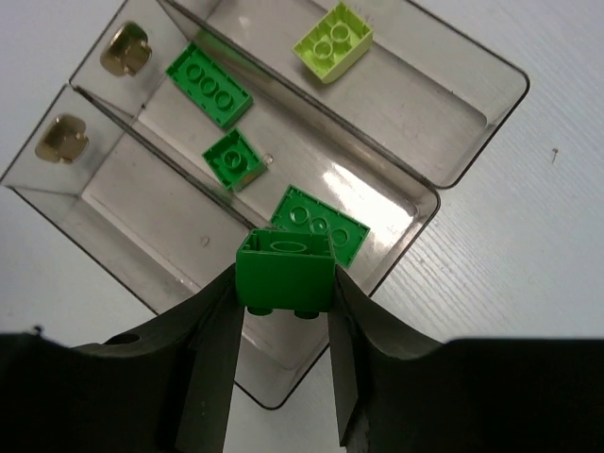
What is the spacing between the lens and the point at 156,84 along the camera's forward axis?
0.289 meters

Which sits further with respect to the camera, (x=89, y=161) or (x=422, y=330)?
(x=89, y=161)

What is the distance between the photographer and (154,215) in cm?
28.7

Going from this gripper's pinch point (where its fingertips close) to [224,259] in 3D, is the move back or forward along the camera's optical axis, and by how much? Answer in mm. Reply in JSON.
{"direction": "forward", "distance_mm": 128}

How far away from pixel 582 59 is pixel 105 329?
400mm

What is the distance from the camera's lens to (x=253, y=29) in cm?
28.3

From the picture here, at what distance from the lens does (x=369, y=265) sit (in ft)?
0.864

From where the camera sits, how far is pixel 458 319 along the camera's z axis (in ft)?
0.833

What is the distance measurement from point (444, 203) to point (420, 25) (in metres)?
0.114

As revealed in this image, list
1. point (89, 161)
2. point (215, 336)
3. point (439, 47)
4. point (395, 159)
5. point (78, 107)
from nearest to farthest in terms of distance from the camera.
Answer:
point (215, 336) → point (395, 159) → point (439, 47) → point (78, 107) → point (89, 161)

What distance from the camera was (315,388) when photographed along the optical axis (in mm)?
266

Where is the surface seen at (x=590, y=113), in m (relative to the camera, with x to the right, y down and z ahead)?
(0.194, -0.080, 0.247)

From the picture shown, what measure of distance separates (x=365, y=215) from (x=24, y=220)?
0.921 feet

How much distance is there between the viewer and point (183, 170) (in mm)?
221

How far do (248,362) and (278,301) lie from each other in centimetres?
17.3

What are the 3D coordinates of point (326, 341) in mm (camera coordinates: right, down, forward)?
(17, 78, 263)

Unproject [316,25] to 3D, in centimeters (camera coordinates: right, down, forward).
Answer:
(1.0, -14.0, 24.9)

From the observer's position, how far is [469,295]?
0.832 feet

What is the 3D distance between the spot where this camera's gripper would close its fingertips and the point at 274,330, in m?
0.135

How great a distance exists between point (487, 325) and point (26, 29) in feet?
1.429

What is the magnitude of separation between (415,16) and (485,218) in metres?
0.137

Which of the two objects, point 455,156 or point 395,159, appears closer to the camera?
point 395,159

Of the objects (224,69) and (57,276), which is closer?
(224,69)

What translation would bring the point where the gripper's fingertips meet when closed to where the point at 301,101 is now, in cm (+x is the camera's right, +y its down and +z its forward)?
(0.6, -9.5, 7.2)

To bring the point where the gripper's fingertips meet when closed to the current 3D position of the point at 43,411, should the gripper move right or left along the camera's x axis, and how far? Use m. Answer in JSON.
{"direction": "left", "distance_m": 0.020}

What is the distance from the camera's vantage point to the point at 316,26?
0.817ft

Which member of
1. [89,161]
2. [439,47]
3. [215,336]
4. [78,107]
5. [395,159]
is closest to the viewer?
[215,336]
